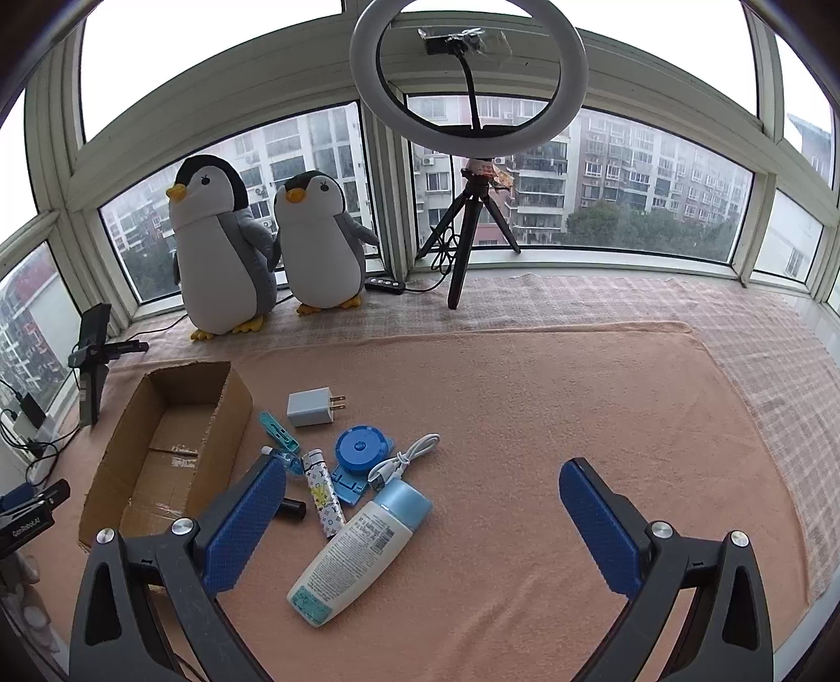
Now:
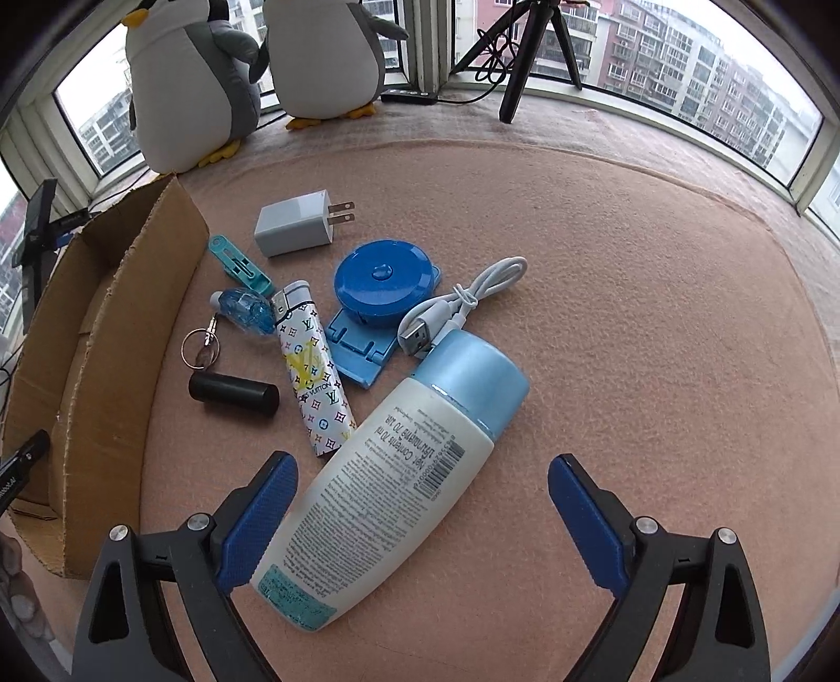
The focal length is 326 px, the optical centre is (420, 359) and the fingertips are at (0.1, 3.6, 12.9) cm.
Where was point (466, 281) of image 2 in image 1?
[406, 448]
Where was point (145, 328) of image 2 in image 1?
[222, 463]
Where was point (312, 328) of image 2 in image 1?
[324, 475]
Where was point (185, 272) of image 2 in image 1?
[241, 429]
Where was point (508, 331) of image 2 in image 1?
[429, 475]
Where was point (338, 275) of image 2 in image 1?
[337, 445]
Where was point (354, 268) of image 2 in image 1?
[345, 443]
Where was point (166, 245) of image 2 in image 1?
[230, 411]
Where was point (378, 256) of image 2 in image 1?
[358, 437]
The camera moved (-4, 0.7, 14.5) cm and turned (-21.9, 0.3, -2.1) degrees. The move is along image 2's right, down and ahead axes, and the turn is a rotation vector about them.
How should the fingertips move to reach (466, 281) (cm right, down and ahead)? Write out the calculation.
Same point in image 1: (406, 448)
Lens distortion: small
Without the rotation = (406, 448) rotated by (21.9, -0.3, 2.1) degrees = (404, 321)
Parallax in x = 404 - 466 = -62 px
Pixels from centre = 404 - 420 = -16 px
Depth = (focal length · move right - pixels from centre · move ahead) / parallax = (326 · (-4) - (-16) · 14.5) / (-62) = (-1304 - (-232)) / (-62) = -1072 / (-62) = 17.3 cm
Right of the camera = (x - centre x) · depth / focal length = (466 - 420) · 17.3 / 326 = 2.4 cm
Down from the camera = (y - centre y) · depth / focal length = (281 - 359) · 17.3 / 326 = -4.1 cm
Offset = (right, down, depth) - fingertips = (2.4, -4.1, 17.3) - (0.1, 3.6, 12.9) = (2.3, -7.7, 4.4) cm
Would the fingertips close on that exact spot? no
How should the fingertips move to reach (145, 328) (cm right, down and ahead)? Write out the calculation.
Same point in image 1: (222, 463)
Lens distortion: too large to triangulate
Estimated depth ≈ 13.5 cm
Right of the camera ≈ -15.7 cm
Down from the camera ≈ -1.7 cm
Offset = (right, down, depth) - fingertips = (-15.7, -1.7, 13.5) - (0.1, 3.6, 12.9) = (-15.8, -5.3, 0.6) cm
Would the fingertips close on that exact spot? no
